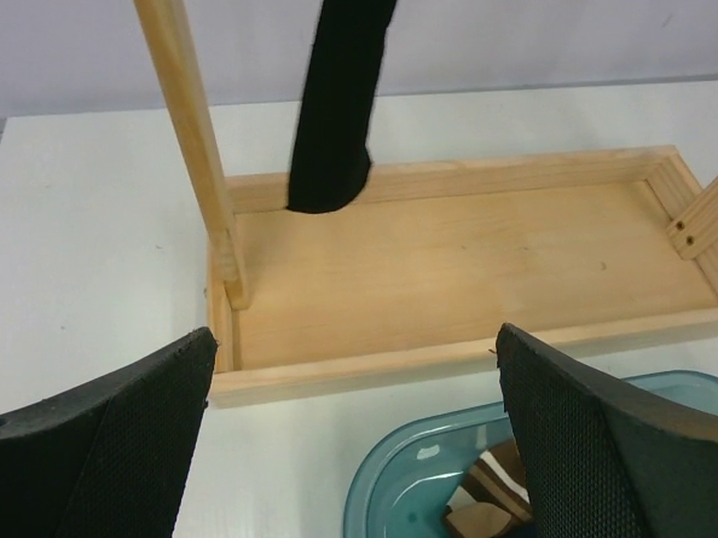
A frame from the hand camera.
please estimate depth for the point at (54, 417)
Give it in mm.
80 mm
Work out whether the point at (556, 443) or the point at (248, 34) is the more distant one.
The point at (248, 34)
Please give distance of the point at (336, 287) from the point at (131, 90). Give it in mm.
394 mm
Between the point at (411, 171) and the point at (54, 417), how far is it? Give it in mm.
489 mm
